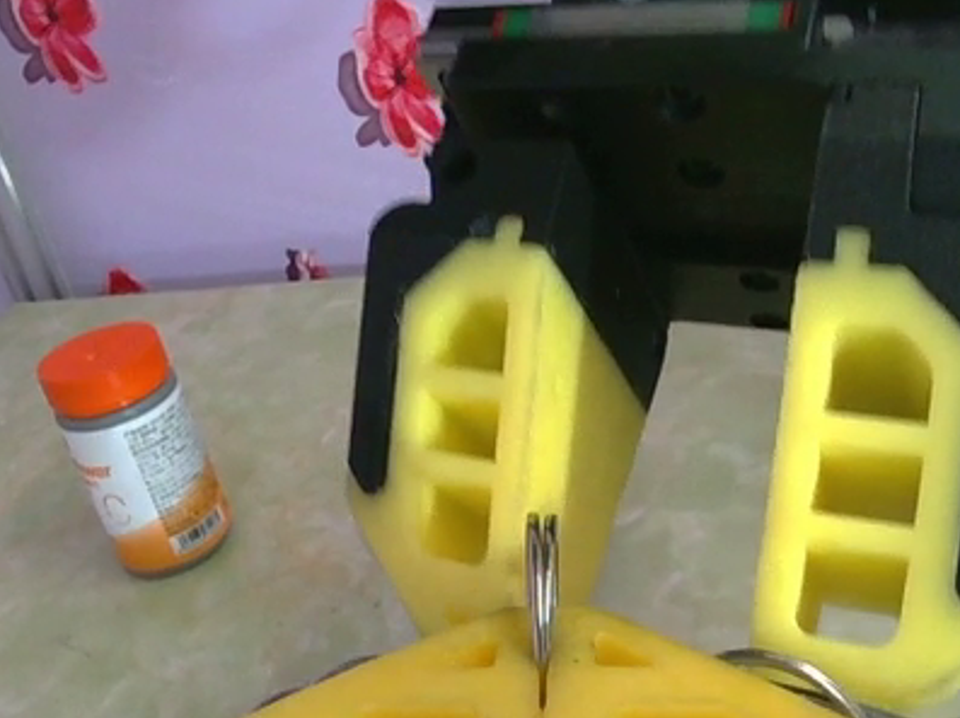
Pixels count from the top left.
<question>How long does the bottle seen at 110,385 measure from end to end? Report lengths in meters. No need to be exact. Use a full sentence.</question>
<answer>Tip to tip, the bottle seen at 110,385 measures about 0.11 meters.</answer>
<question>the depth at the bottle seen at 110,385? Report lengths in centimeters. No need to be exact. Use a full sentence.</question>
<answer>The distance from the camera to the bottle seen at 110,385 is 40 centimeters.</answer>
